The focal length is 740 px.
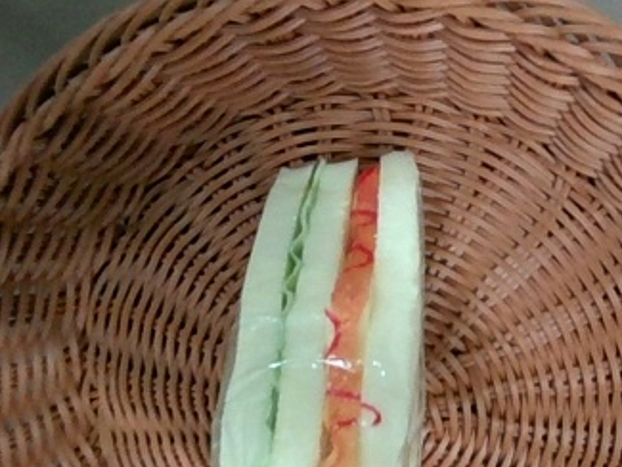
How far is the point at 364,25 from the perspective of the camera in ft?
0.715

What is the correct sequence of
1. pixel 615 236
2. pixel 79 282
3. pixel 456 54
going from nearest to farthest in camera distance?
pixel 456 54 → pixel 615 236 → pixel 79 282

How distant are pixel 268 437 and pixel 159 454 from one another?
11.6 cm

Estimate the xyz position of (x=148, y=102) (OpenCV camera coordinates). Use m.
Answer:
(-0.049, -0.040, 0.242)

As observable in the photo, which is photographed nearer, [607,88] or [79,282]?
[607,88]

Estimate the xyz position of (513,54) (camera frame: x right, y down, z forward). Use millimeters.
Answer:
(58, -51, 209)

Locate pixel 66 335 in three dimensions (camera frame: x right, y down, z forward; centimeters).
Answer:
(-8.7, 3.8, 28.3)

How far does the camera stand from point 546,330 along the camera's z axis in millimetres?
249

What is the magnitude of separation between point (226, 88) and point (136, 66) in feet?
0.102

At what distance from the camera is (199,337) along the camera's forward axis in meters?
0.277

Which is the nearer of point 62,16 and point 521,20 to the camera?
point 521,20

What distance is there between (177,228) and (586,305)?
0.146 m

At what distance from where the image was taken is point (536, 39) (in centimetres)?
19.9

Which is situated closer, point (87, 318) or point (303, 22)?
point (303, 22)

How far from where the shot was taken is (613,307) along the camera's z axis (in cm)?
24.3

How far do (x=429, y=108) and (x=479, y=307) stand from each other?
70mm

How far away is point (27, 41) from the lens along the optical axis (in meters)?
0.288

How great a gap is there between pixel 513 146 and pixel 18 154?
0.152 meters

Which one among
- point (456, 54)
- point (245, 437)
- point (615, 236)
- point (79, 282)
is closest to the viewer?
point (245, 437)

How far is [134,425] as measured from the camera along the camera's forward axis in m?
0.288

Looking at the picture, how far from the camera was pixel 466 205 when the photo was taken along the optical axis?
0.249m

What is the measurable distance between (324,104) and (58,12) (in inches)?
4.08

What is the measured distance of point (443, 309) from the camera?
0.840 feet
